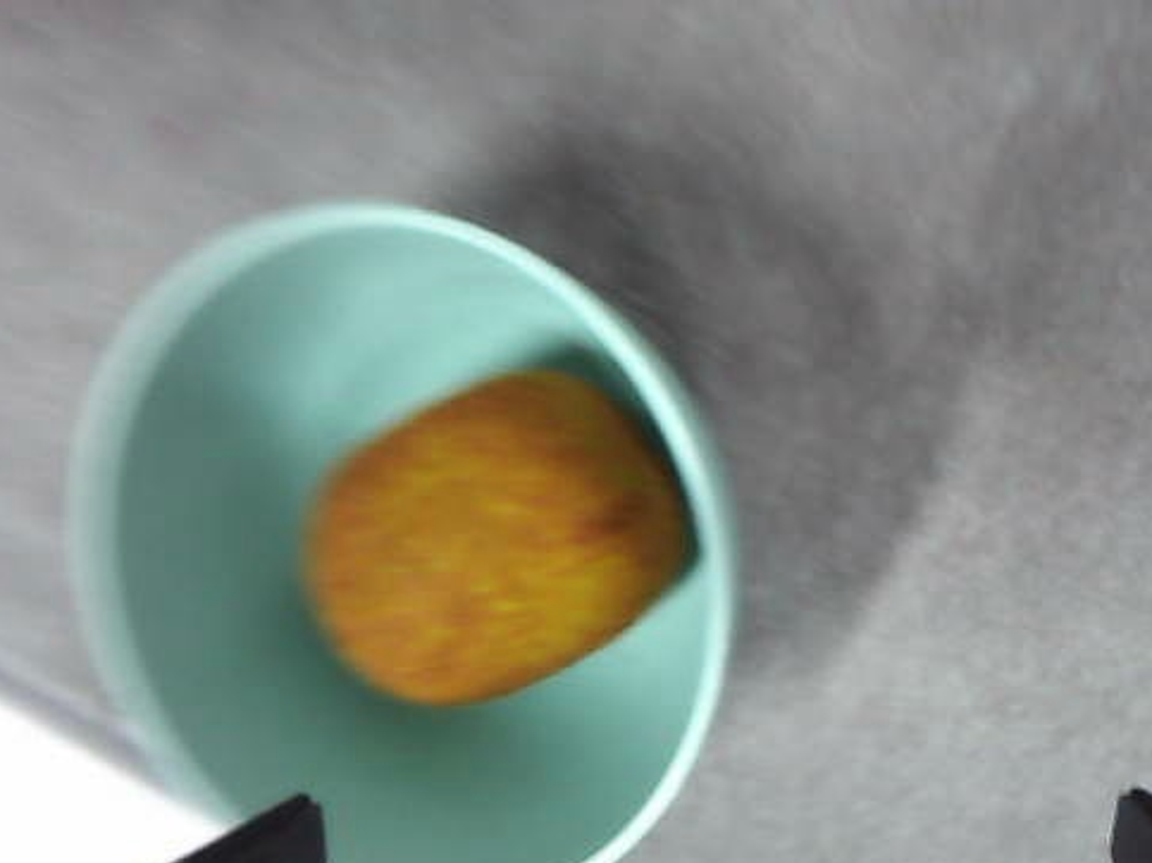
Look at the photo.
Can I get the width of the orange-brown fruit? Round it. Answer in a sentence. The width across the orange-brown fruit works out to 7cm.
